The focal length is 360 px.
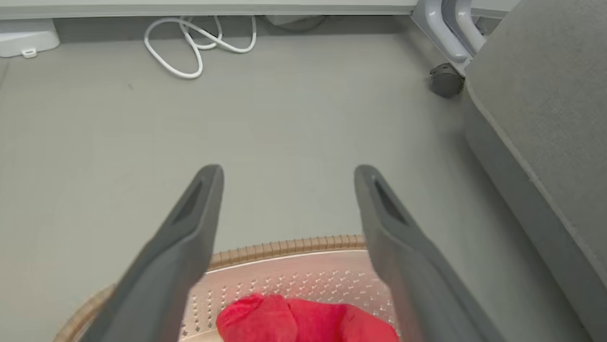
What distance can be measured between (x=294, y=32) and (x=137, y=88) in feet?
1.074

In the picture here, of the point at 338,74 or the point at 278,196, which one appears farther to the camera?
the point at 338,74

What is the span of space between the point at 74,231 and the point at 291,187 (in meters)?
0.270

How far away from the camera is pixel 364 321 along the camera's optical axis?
313 millimetres

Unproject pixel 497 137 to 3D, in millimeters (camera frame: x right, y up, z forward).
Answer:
(260, 45, 469)

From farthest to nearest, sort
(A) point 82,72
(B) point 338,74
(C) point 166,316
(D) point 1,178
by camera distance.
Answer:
(B) point 338,74 > (A) point 82,72 > (D) point 1,178 > (C) point 166,316

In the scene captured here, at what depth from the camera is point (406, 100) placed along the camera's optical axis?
0.653 m

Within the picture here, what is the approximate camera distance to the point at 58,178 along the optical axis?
0.436 meters

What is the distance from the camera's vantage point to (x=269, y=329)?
11.74 inches

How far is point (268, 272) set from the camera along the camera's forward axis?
0.983 ft

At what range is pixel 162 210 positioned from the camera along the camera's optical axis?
442mm

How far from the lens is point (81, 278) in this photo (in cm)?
38.1

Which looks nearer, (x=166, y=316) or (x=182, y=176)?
(x=166, y=316)

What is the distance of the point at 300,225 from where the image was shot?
0.468 metres

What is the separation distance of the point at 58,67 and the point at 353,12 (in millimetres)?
520

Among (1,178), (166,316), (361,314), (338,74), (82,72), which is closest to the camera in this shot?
(166,316)

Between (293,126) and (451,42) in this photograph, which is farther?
(451,42)

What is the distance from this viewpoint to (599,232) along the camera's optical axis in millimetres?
361

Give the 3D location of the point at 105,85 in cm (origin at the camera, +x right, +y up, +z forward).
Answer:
(-30.3, 13.1, 53.0)

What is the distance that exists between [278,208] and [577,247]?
34.8 centimetres

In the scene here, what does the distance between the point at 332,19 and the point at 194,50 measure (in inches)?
12.52

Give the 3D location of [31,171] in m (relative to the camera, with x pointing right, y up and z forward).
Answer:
(-0.341, -0.001, 0.433)

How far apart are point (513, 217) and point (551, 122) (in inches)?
8.03
